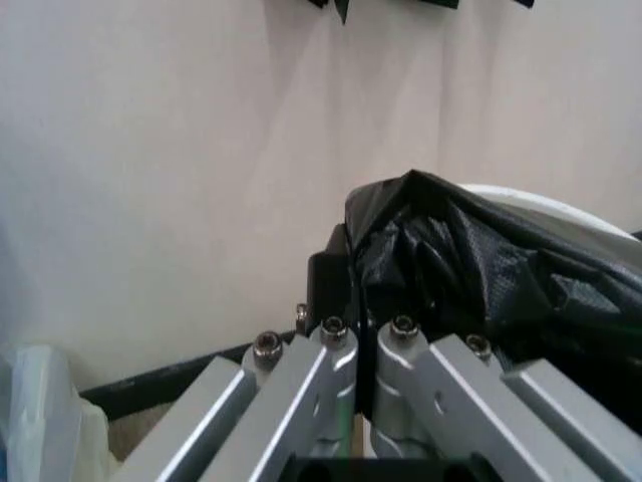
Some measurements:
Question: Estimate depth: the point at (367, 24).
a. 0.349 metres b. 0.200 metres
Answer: a.

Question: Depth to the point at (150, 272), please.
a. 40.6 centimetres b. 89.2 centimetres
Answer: a.

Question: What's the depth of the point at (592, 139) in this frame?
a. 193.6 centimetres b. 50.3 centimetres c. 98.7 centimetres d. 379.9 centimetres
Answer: b.

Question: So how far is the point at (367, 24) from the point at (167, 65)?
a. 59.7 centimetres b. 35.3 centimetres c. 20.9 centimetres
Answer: c.

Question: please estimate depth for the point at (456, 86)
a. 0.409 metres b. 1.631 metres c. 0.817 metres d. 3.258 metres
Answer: a.

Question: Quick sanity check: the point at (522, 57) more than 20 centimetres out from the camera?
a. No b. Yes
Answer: b.

